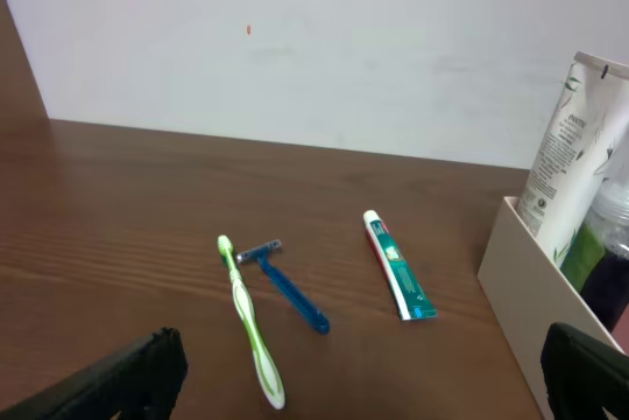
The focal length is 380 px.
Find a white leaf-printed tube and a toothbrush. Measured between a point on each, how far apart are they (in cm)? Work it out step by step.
White leaf-printed tube: at (603, 89), depth ~ 24.6 cm
Toothbrush: at (267, 372), depth ~ 25.6 cm
Offset in the image plane ~ 29.3 cm
Depth offset = 25.6 - 24.6 = 1.0 cm
Total distance = sqrt(offset in the image plane**2 + depth offset**2) = sqrt(29.3**2 + 1.0**2) = 29.3 cm
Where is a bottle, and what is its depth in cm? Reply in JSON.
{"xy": [616, 250], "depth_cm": 26.8}
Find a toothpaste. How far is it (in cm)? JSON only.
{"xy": [415, 305], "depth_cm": 32.4}
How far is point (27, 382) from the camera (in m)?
0.248
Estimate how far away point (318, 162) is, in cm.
57.2
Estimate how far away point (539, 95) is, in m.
0.549
